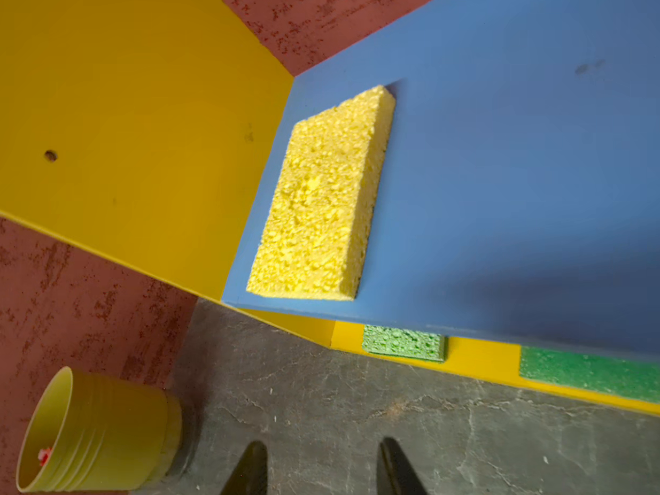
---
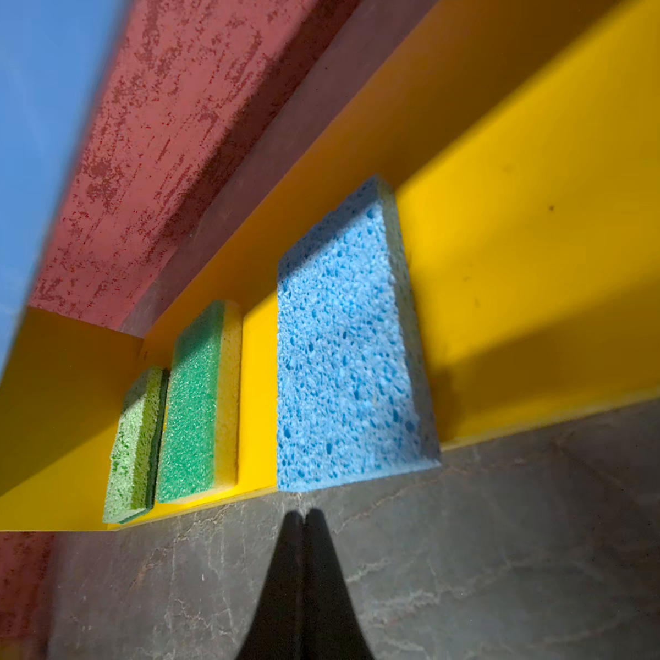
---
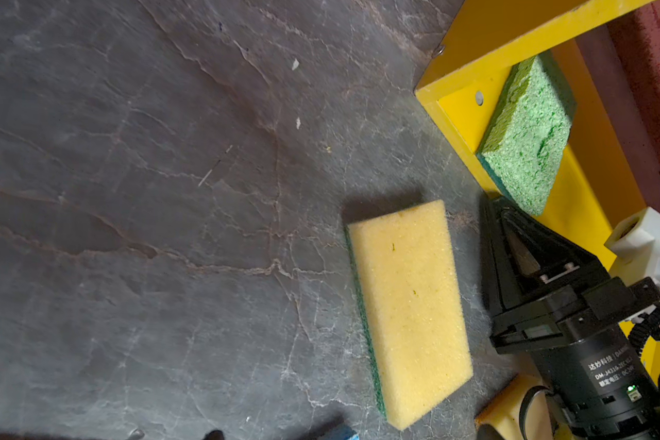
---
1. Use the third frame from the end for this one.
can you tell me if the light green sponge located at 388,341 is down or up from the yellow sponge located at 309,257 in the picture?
down
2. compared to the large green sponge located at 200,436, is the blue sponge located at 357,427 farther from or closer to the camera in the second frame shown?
closer
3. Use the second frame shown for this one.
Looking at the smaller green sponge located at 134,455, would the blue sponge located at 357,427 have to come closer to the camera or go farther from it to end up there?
farther
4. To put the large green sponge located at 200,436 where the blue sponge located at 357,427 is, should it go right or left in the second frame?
right
